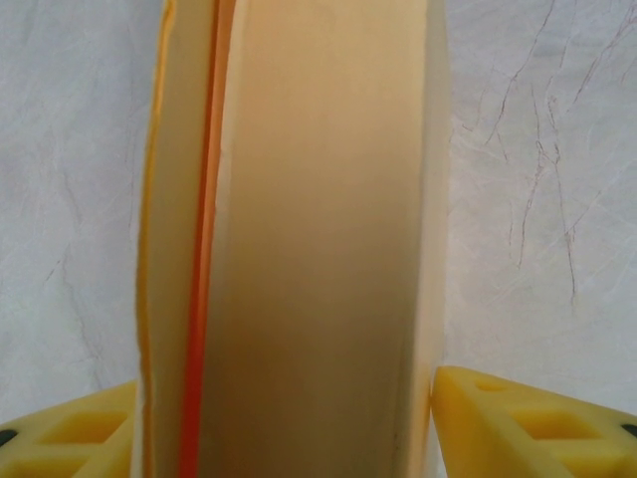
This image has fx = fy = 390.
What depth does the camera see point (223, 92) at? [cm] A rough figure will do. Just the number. 8
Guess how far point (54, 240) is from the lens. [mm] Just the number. 258
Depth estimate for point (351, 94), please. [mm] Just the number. 79
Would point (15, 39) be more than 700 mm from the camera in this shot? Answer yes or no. No
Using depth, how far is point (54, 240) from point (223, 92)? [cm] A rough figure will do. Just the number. 24
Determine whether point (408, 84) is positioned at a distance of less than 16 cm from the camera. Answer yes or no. Yes
